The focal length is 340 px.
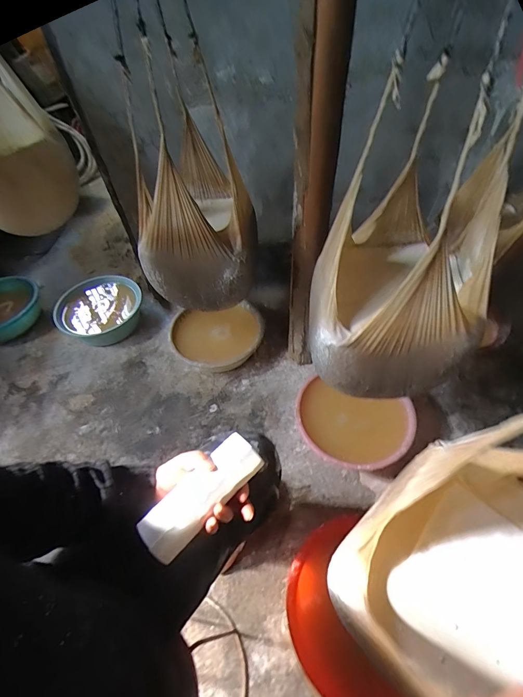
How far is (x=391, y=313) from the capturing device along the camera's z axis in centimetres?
57.5

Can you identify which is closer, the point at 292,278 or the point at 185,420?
the point at 292,278

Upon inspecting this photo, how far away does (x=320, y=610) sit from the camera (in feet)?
2.577

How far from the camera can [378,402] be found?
107.6cm

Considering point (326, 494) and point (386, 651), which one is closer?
point (386, 651)

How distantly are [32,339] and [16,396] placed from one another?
1.002ft

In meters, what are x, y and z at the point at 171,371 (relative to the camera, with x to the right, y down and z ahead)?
(-0.359, 0.093, 1.374)

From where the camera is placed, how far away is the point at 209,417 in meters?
1.256

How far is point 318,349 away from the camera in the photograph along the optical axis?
68.3 cm

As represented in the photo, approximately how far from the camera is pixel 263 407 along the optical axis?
1.256 meters

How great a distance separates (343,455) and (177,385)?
666 millimetres

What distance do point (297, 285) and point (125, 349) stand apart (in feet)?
2.660

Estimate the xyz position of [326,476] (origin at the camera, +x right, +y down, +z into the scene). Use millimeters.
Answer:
(207, 408, 1096)

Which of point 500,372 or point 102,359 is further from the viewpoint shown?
point 102,359

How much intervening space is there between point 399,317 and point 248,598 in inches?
32.75

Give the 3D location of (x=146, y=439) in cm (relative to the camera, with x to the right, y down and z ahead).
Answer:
(-41.5, 32.8, 123.6)

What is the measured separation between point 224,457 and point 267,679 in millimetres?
716

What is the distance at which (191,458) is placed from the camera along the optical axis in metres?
0.489

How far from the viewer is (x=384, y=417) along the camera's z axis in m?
1.055

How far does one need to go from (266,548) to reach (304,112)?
1.089 meters

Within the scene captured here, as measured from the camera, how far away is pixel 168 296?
39.68 inches

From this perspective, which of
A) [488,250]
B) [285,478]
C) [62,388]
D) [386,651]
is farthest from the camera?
[62,388]

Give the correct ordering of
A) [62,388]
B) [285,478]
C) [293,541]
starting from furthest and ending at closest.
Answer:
[62,388]
[285,478]
[293,541]
